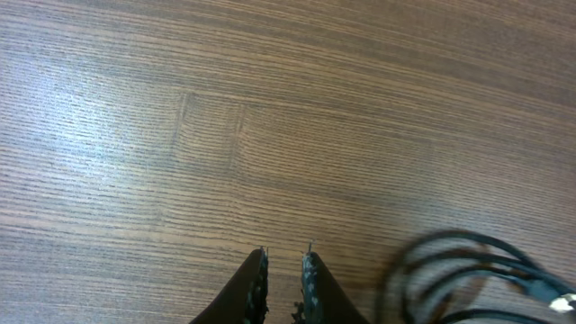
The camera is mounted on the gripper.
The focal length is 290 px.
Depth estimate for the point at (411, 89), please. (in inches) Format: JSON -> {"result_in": 8.2}
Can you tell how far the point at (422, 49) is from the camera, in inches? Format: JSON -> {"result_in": 8.3}
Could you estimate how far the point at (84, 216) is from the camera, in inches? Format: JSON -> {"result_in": 6.7}
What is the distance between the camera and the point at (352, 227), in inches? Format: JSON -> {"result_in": 7.5}
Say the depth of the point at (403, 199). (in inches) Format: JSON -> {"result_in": 7.8}
